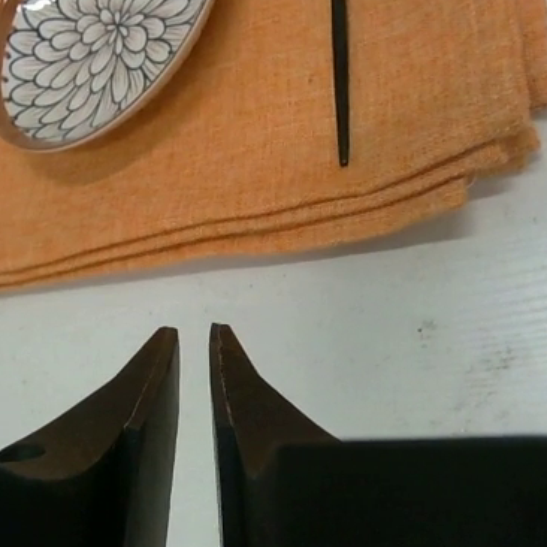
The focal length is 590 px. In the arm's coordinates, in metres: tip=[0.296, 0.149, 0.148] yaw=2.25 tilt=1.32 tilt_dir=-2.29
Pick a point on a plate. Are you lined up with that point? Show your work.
Plate: pixel (108, 0)
Going straight down, the gripper lands at: (372, 403)
Gap right in the picture ≈ -0.142 m
Gap up in the picture ≈ 0.279 m
Picture right, in the arm's axes = (cos(yaw), sin(yaw)) = (cos(2.25), sin(2.25)) = (-0.628, 0.778)
Picture up, in the arm's axes = (-sin(yaw), cos(yaw)) = (-0.778, -0.628)
Move = gap right × picture right + gap up × picture up = -0.142 × (-0.628, 0.778) + 0.279 × (-0.778, -0.628) = (-0.128, -0.286) m
Goal = tip + move = (0.296, 0.149) + (-0.128, -0.286) = (0.168, -0.137) m
Length of the move = √((-0.128)² + (-0.286)²) = 0.313 m
Lined up (within 0.02 m)? 0.313 ≥ 0.02, so no
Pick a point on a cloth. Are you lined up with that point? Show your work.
Cloth: pixel (227, 168)
Going straight down, the gripper lands at: (372, 403)
Gap right in the picture ≈ -0.054 m
Gap up in the picture ≈ 0.119 m
Picture right, in the arm's axes = (cos(yaw), sin(yaw)) = (cos(2.25), sin(2.25)) = (-0.628, 0.778)
Picture up, in the arm's axes = (-sin(yaw), cos(yaw)) = (-0.778, -0.628)
Move = gap right × picture right + gap up × picture up = -0.054 × (-0.628, 0.778) + 0.119 × (-0.778, -0.628) = (-0.059, -0.117) m
Goal = tip + move = (0.296, 0.149) + (-0.059, -0.117) = (0.237, 0.032) m
Length of the move = √((-0.059)² + (-0.117)²) = 0.131 m
Lined up (within 0.02 m)? 0.131 ≥ 0.02, so no
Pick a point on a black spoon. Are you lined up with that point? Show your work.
Black spoon: pixel (340, 8)
Going straight down, the gripper lands at: (372, 403)
Gap right in the picture ≈ 0.013 m (as if seen from straight overhead; perspective puts the point's pixel left of the landing spot)
Gap up in the picture ≈ 0.189 m
Picture right, in the arm's axes = (cos(yaw), sin(yaw)) = (cos(2.25), sin(2.25)) = (-0.628, 0.778)
Picture up, in the arm's axes = (-sin(yaw), cos(yaw)) = (-0.778, -0.628)
Move = gap right × picture right + gap up × picture up = 0.013 × (-0.628, 0.778) + 0.189 × (-0.778, -0.628) = (-0.155, -0.109) m
Goal = tip + move = (0.296, 0.149) + (-0.155, -0.109) = (0.141, 0.040) m
Length of the move = √((-0.155)² + (-0.109)²) = 0.189 m
Lined up (within 0.02 m)? 0.189 ≥ 0.02, so no
